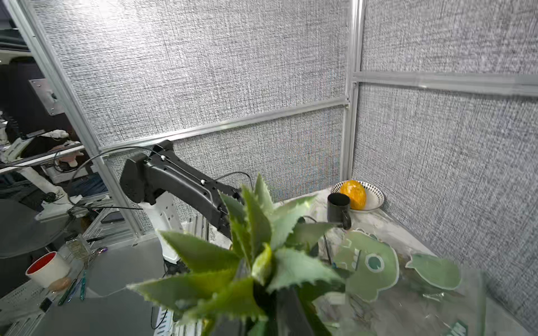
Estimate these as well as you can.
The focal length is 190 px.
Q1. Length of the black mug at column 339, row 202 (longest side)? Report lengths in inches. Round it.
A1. 4

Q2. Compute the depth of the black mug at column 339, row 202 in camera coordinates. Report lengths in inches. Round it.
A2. 29

